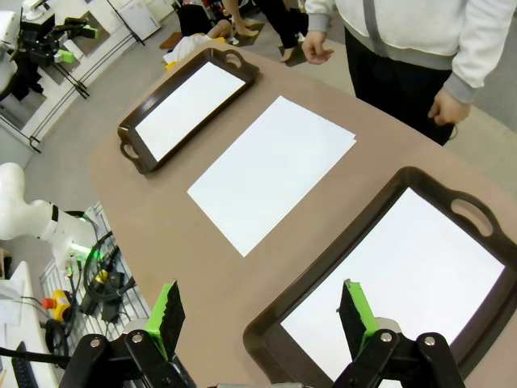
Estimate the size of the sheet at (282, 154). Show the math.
Physical size ~ 30.2 cm
Edge pixels: (215, 224), (320, 116)
Size in the image = sqrt((320 - 215)**2 + (224 - 116)**2) = 151 px
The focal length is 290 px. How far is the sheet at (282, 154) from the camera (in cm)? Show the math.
Distance = focal length * physical size / size in the image = 290 * 30.2 / 151 = 58.0 cm
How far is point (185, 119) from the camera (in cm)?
72.1
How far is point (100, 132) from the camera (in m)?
2.60
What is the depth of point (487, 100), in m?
1.24
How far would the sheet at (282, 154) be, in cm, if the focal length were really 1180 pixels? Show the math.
Distance = focal length * physical size / size in the image = 1180 * 30.2 / 151 = 236.0 cm
